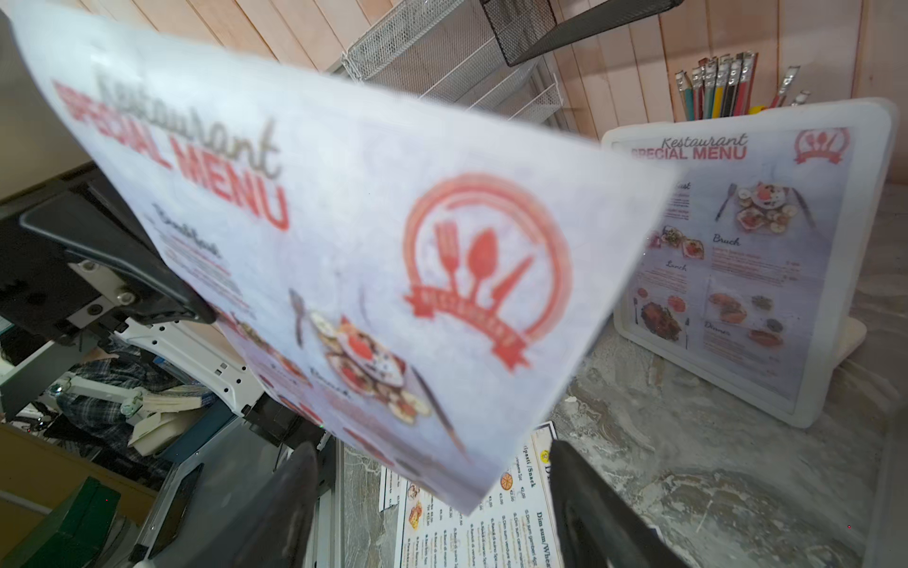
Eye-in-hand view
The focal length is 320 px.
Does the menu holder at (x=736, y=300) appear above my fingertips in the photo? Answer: Yes.
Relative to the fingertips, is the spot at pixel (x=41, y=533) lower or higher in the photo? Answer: The spot at pixel (x=41, y=533) is lower in the photo.
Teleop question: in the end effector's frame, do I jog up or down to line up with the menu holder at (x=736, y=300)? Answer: To aim directly at the menu holder at (x=736, y=300), the end effector must shift, in its own frame, down.
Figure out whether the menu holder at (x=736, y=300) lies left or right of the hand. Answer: Relative to the end effector, the menu holder at (x=736, y=300) falls on the right.
